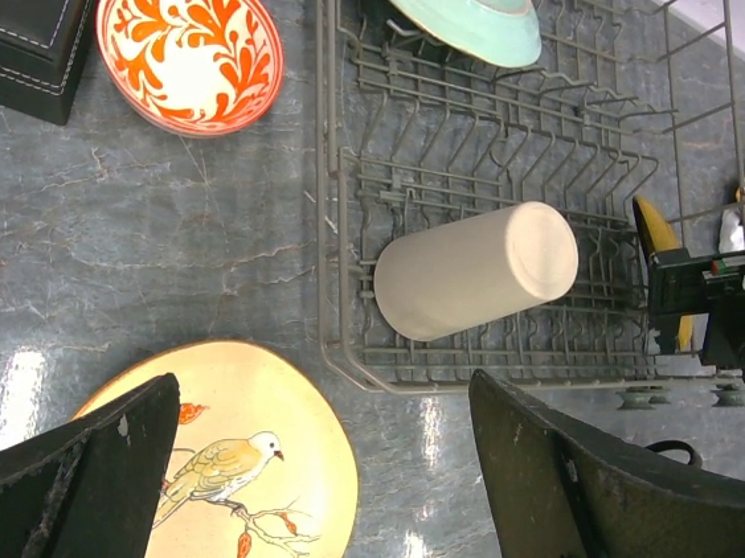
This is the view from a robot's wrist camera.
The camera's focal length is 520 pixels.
Would cropping away the right half of this picture keep the part of the bird plate at [258, 501] in view?
=> yes
Which sideways error, right or left from the camera's view, does the gripper have when the beige cup is the reference?
=> left
Which direction in the camera image, right or left, would you advise sending the gripper so it ends up nearer the beige cup?
=> right
